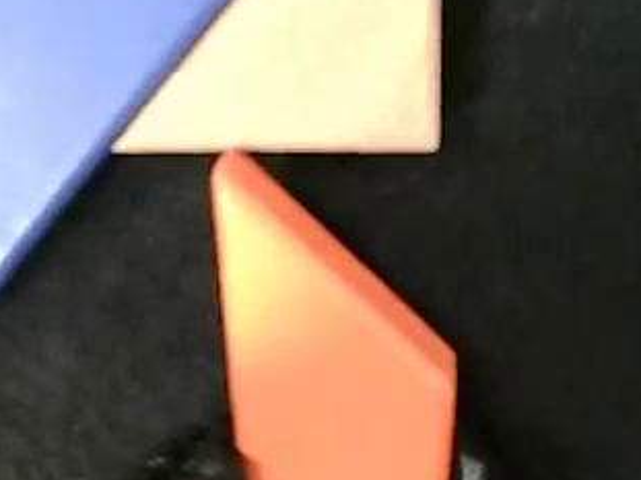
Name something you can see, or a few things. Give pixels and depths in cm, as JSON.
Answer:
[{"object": "dark blue triangle", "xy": [9, 38], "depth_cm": 9.5}, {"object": "orange parallelogram", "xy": [328, 431], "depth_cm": 11.0}, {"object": "tan triangle", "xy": [328, 38], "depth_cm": 9.3}]

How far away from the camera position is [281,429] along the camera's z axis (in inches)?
4.36

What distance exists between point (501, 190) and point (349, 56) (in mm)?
24

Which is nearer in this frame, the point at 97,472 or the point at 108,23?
the point at 108,23

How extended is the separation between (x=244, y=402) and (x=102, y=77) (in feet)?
0.132

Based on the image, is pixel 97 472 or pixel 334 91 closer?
pixel 334 91

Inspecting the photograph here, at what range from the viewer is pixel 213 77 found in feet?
0.313

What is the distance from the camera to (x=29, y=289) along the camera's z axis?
0.373 ft

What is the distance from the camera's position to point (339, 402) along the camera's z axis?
0.108 m

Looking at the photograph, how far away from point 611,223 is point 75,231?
6.2cm

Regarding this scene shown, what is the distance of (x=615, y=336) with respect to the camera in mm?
111

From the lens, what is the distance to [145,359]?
11.6 centimetres

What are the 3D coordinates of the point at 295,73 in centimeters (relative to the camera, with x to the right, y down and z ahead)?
(-0.2, -1.6, 9.5)

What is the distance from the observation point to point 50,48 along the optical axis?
9.5 centimetres

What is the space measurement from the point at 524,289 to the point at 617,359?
15mm

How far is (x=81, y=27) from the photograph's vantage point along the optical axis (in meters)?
0.094

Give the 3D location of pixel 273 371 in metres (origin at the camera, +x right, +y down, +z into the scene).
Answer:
(-0.006, 0.015, 0.108)
